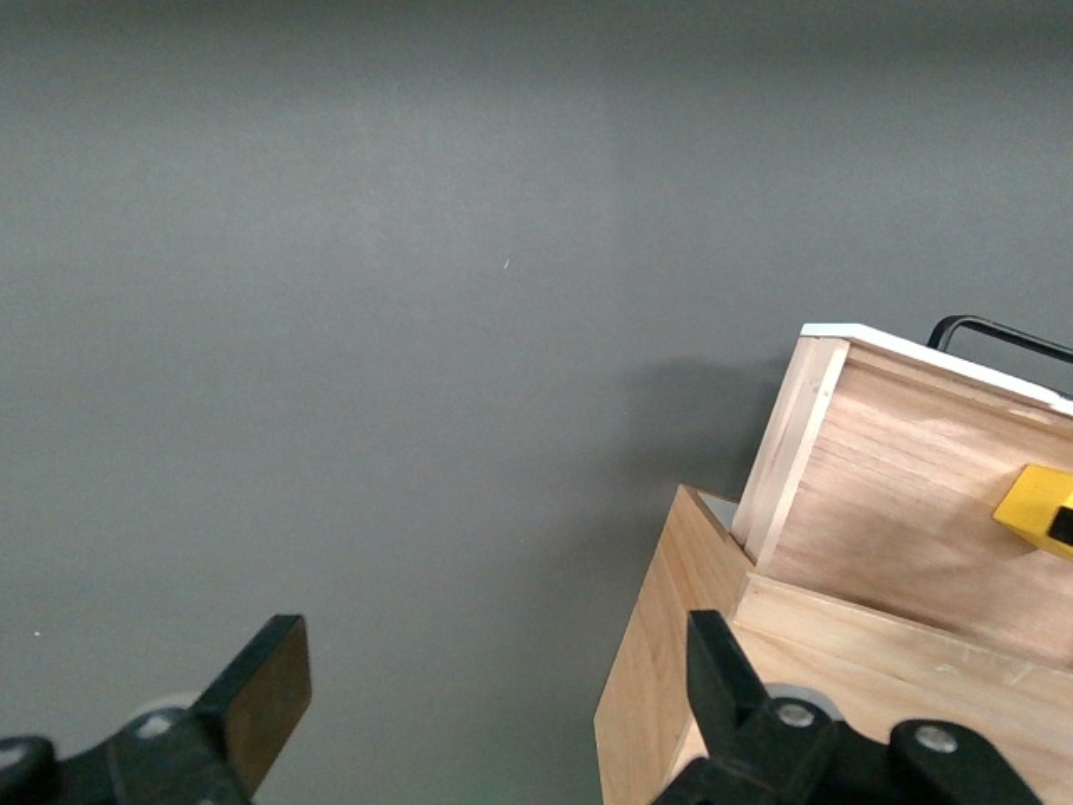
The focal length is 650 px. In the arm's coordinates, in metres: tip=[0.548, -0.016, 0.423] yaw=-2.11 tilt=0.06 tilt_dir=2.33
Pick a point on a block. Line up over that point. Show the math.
Block: at (1040, 508)
Spot straight below the gripper: (538, 409)
Offset right in the image ≈ 0.347 m
Offset up in the image ≈ -0.051 m
Image right, in the arm's axes = (cos(yaw), sin(yaw)) = (cos(-2.11), sin(-2.11)) = (-0.513, -0.858)
Image up, in the arm's axes = (-sin(yaw), cos(yaw)) = (0.858, -0.513)
Move = offset right × image right + offset up × image up = 0.347 × (-0.513, -0.858) + (-0.051) × (0.858, -0.513) = (-0.222, -0.272) m
Target = tip + move = (0.548, -0.016) + (-0.222, -0.272) = (0.326, -0.288) m
Distance to move = √((-0.222)² + (-0.272)²) = 0.351 m
Lined up already (within 0.02 m)? 0.351 ≥ 0.02, so no
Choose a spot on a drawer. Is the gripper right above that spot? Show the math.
Drawer: at (906, 487)
Spot straight below the gripper: (538, 409)
Offset right in the image ≈ 0.273 m
Offset up in the image ≈ -0.044 m
Image right, in the arm's axes = (cos(yaw), sin(yaw)) = (cos(-2.11), sin(-2.11)) = (-0.513, -0.858)
Image up, in the arm's axes = (-sin(yaw), cos(yaw)) = (0.858, -0.513)
Move = offset right × image right + offset up × image up = 0.273 × (-0.513, -0.858) + (-0.044) × (0.858, -0.513) = (-0.178, -0.212) m
Target = tip + move = (0.548, -0.016) + (-0.178, -0.212) = (0.370, -0.228) m
Distance to move = √((-0.178)² + (-0.212)²) = 0.277 m
Lined up (within 0.02 m)? 0.277 ≥ 0.02, so no
